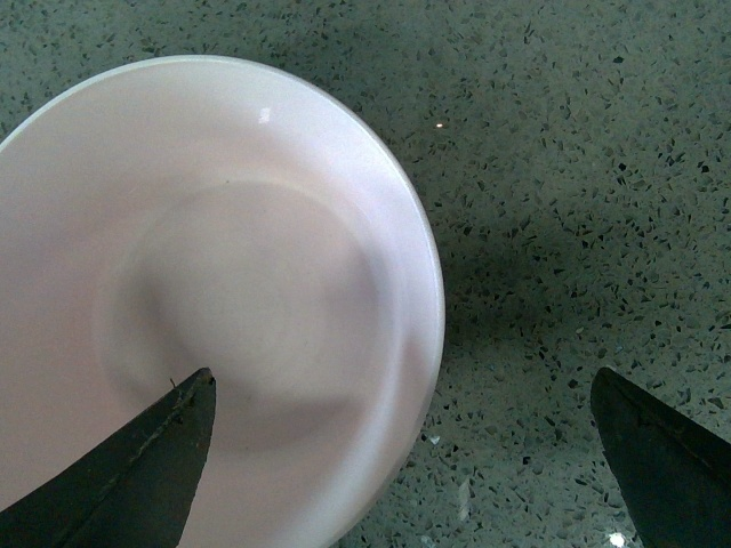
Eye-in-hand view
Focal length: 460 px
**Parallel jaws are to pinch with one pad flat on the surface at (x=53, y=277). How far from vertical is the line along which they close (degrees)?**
73

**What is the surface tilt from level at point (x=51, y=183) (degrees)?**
88

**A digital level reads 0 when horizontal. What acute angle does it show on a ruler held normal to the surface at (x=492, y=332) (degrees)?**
90

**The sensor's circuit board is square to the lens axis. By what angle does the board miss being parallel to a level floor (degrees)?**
9

